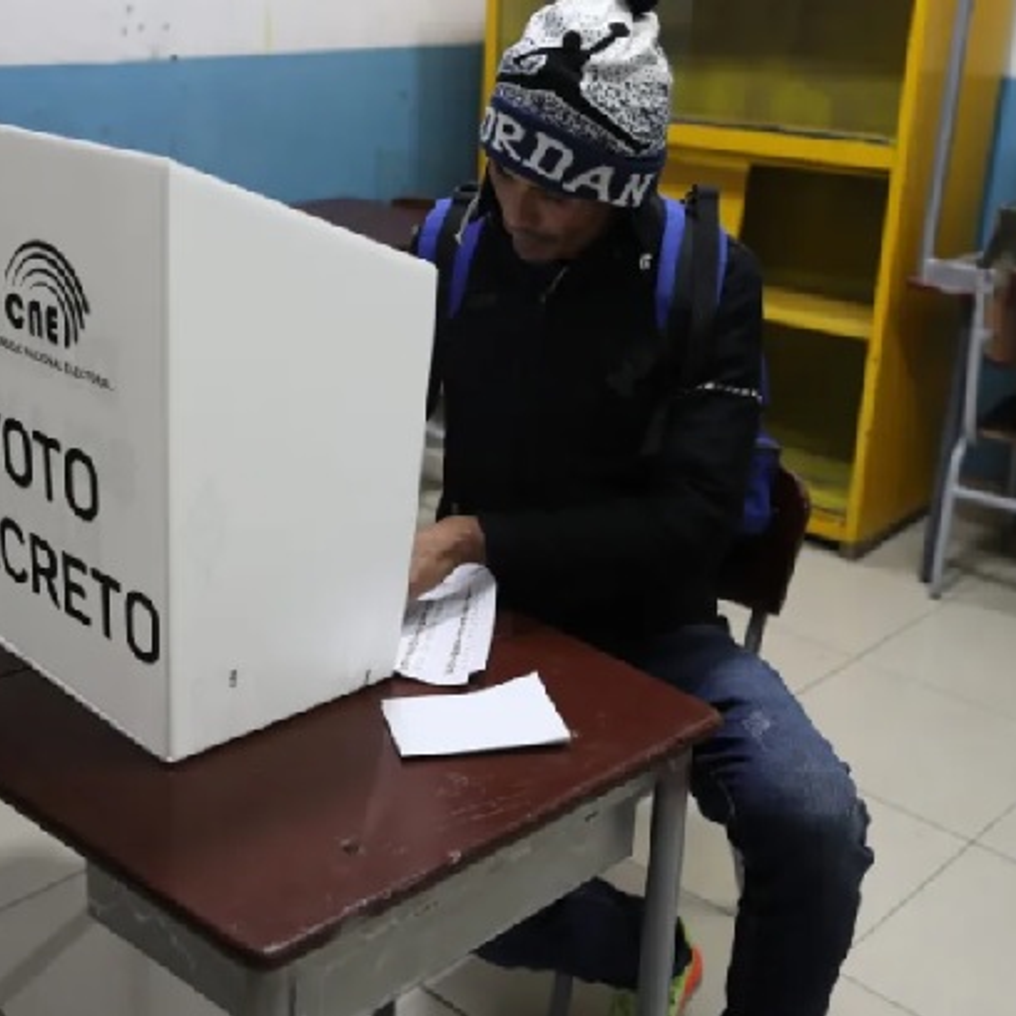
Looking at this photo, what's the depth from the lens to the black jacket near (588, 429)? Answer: approximately 263.6 cm
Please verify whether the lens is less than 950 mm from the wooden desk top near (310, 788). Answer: no
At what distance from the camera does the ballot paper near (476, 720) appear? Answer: approximately 216.4 cm
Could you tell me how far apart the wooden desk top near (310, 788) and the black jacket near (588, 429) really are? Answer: approximately 74.5 cm
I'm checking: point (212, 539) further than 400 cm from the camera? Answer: no
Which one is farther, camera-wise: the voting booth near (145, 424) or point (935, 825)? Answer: point (935, 825)
